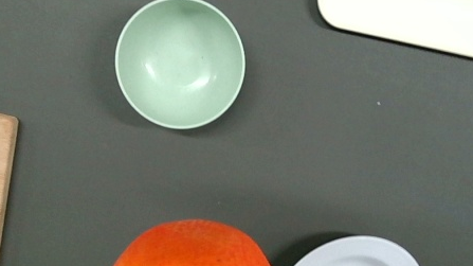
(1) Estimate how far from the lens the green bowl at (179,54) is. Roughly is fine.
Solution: Approximately 47 centimeters
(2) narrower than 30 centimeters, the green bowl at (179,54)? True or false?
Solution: True
